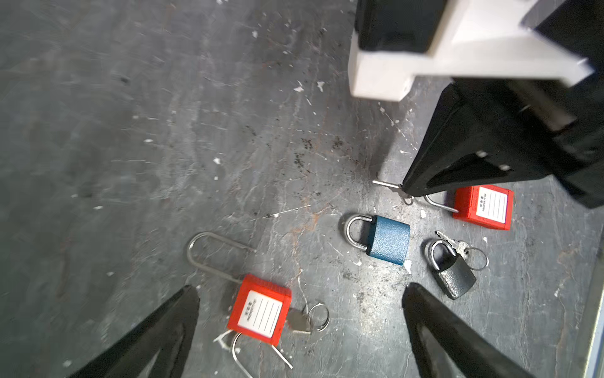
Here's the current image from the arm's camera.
Ranking the surface at (122, 30) and the surface at (408, 17) by depth, the farther comes out as the surface at (122, 30).
The range from the camera to the surface at (293, 222) is 21.1 centimetres.
Relative to the camera, the surface at (170, 316) sits at a depth of 7.6 centimetres.
Taking depth into account, the surface at (163, 323) and the surface at (97, 54) are 27.4 centimetres apart.
Straight-line distance, the surface at (408, 17) to the surface at (170, 316): 13.3 centimetres.
